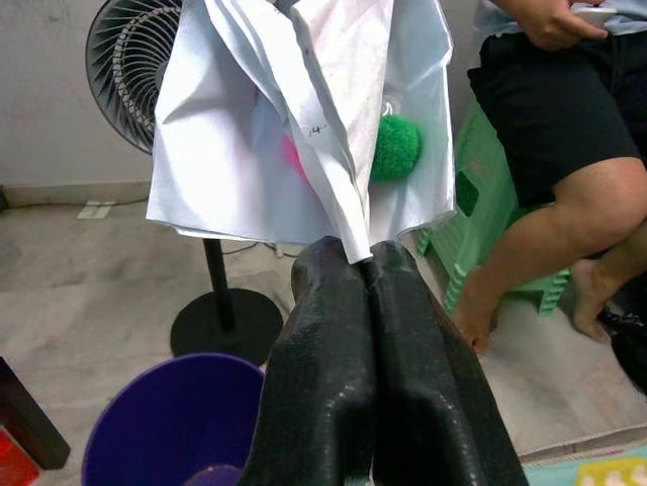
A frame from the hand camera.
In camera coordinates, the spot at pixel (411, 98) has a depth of 0.123 m.
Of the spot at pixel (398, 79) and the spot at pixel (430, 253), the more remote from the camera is the spot at pixel (430, 253).
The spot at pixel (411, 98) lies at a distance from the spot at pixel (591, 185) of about 0.705 m.
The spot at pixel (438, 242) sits 1.187 m from the camera.
